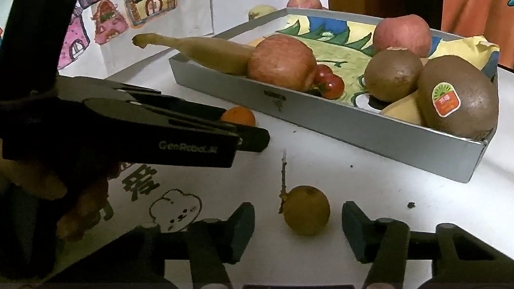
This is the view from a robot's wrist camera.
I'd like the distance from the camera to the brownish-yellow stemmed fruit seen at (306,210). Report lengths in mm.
The camera is 155 millimetres from the brownish-yellow stemmed fruit seen at (306,210).
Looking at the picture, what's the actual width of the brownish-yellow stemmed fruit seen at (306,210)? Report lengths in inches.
Just about 1.1 inches.
